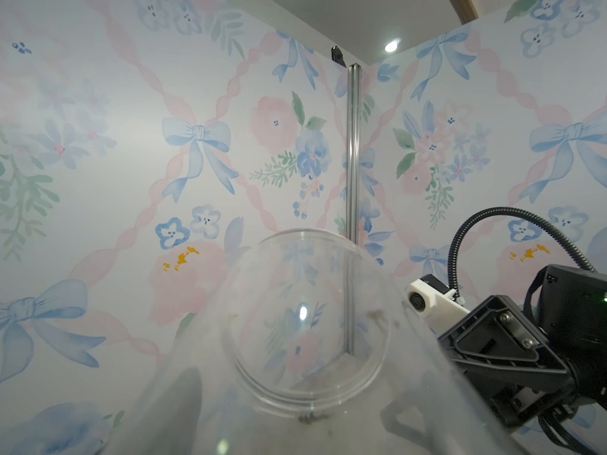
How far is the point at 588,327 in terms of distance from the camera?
20.0cm

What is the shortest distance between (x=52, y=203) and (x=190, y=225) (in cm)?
20.8

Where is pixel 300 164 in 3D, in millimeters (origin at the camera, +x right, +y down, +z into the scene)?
(-6, -172, 757)

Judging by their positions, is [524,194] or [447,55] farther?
[447,55]

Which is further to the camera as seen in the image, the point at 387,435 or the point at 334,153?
the point at 334,153

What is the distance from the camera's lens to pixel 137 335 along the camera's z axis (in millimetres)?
503

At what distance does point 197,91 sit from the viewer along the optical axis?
559mm

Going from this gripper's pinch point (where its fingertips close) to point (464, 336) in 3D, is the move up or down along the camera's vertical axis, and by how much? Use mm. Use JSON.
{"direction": "down", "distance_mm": 23}

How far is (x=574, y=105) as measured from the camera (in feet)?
1.621

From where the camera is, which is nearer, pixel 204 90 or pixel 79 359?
pixel 79 359

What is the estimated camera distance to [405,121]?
0.766m

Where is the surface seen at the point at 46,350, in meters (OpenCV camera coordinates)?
(-0.398, 0.180, 0.419)

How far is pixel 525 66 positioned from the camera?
548 millimetres

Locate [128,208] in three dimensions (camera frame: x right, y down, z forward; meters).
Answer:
(-0.318, -0.031, 0.489)

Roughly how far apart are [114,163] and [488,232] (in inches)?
32.83

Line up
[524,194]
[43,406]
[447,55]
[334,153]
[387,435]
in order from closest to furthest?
[387,435] → [43,406] → [524,194] → [447,55] → [334,153]

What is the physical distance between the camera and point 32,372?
16.15 inches

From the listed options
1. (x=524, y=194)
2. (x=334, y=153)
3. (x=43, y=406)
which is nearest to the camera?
(x=43, y=406)

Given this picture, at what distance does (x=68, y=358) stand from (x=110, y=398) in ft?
0.345

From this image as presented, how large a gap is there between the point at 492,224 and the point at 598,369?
494 mm

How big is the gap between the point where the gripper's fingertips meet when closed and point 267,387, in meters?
0.435

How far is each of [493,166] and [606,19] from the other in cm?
29.5

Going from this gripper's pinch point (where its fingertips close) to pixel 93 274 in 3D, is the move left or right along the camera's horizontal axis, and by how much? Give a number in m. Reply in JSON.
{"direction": "left", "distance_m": 0.362}

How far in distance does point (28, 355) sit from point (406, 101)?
972 millimetres

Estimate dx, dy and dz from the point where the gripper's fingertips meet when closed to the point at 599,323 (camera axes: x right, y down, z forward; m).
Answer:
(0.242, 0.023, 0.101)

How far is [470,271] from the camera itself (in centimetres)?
66.6

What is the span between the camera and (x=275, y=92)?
687mm
